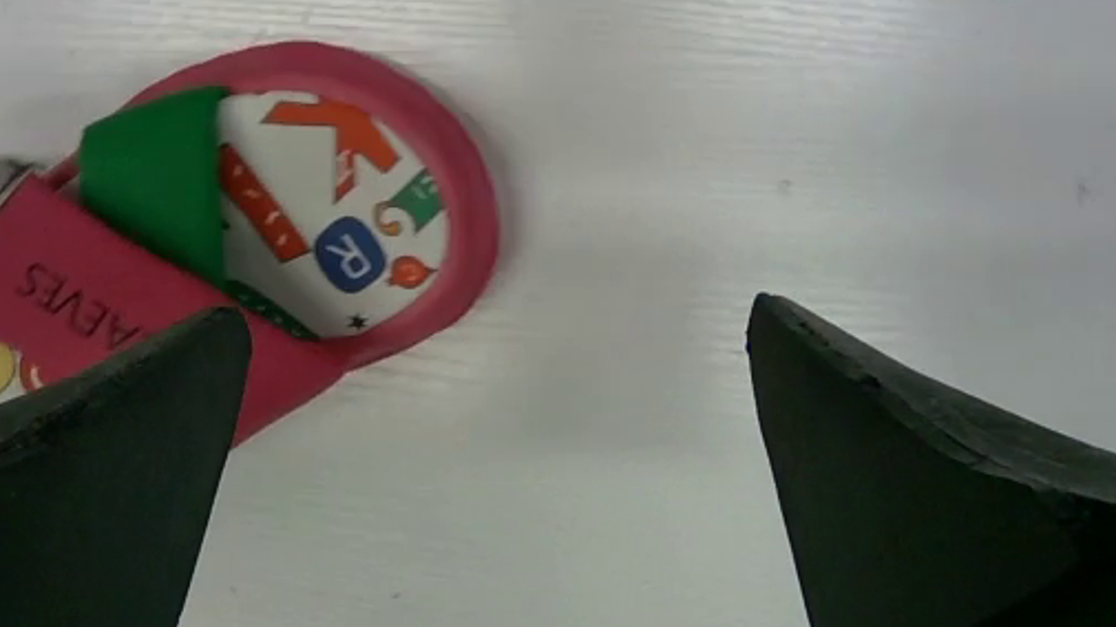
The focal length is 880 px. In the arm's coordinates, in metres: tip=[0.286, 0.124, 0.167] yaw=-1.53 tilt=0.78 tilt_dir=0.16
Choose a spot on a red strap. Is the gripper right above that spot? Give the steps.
Red strap: pixel (47, 279)
Going straight down, the gripper lands at: (562, 222)
Error right in the image ≈ -0.133 m
Error up in the image ≈ -0.008 m
Image right, in the arm's axes = (cos(yaw), sin(yaw)) = (cos(-1.53), sin(-1.53)) = (0.041, -0.999)
Image up, in the arm's axes = (-sin(yaw), cos(yaw)) = (0.999, 0.041)
Move = error right × image right + error up × image up = -0.133 × (0.041, -0.999) + (-0.008) × (0.999, 0.041) = (-0.013, 0.133) m
Goal = tip + move = (0.286, 0.124) + (-0.013, 0.133) = (0.273, 0.257) m
Distance to move = √((-0.013)² + 0.133²) = 0.134 m
Lined up (within 0.02 m)? 0.134 ≥ 0.02, so no
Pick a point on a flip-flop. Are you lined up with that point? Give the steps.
Flip-flop: pixel (288, 179)
Going straight down, the gripper lands at: (562, 222)
Error right in the image ≈ -0.081 m
Error up in the image ≈ 0.016 m
Image right, in the arm's axes = (cos(yaw), sin(yaw)) = (cos(-1.53), sin(-1.53)) = (0.041, -0.999)
Image up, in the arm's axes = (-sin(yaw), cos(yaw)) = (0.999, 0.041)
Move = error right × image right + error up × image up = -0.081 × (0.041, -0.999) + 0.016 × (0.999, 0.041) = (0.013, 0.082) m
Goal = tip + move = (0.286, 0.124) + (0.013, 0.082) = (0.299, 0.206) m
Distance to move = √(0.013² + 0.082²) = 0.083 m
Lined up (within 0.02 m)? 0.083 ≥ 0.02, so no
